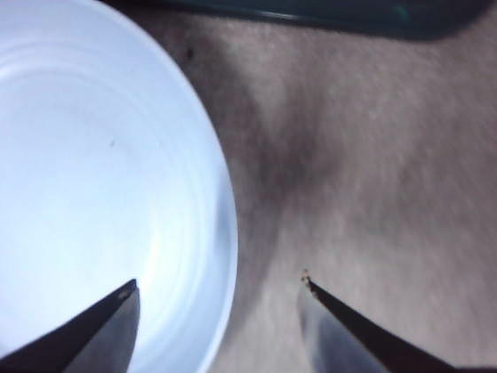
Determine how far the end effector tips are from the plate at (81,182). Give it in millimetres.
104
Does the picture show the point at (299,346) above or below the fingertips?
below
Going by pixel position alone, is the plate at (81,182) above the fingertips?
yes
